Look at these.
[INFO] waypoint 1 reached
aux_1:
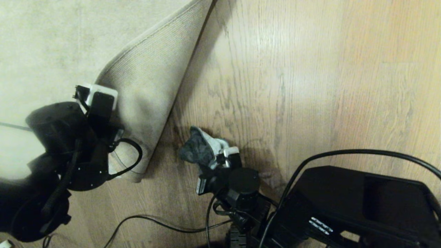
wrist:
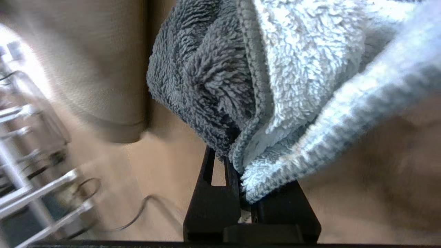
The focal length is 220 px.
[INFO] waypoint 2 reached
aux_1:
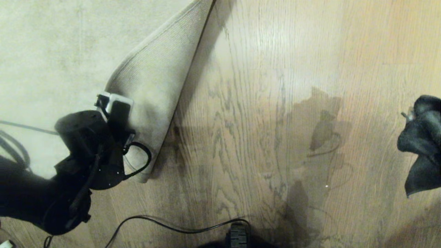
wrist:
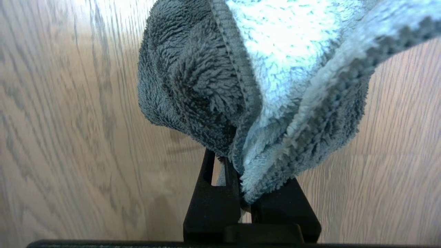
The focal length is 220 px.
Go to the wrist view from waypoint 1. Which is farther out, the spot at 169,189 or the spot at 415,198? the spot at 169,189
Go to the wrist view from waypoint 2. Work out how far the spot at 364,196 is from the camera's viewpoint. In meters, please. roughly 0.406 metres
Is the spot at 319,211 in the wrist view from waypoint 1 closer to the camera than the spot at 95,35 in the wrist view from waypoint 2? yes
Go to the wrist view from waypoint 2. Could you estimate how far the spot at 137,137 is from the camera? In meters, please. roughly 0.382 metres
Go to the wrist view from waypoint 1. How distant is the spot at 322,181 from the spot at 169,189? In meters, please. roughly 0.270 metres
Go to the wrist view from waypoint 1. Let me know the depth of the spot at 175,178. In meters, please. roughly 0.351 metres
